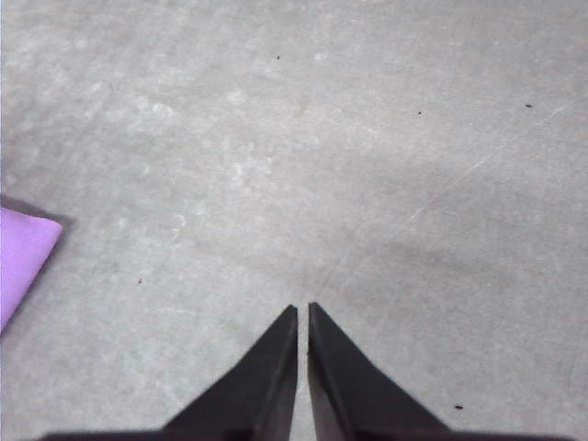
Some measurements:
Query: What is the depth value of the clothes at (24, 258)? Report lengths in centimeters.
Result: about 33.4 centimeters
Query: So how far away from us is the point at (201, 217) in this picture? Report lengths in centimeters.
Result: about 34.6 centimeters
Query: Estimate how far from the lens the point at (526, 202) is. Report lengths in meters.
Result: about 0.319 meters
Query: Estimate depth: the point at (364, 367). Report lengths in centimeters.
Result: about 8.6 centimeters
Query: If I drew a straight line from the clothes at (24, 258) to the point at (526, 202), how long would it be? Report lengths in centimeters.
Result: about 39.7 centimeters
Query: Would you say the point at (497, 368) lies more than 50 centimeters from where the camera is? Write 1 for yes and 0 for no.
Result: 0
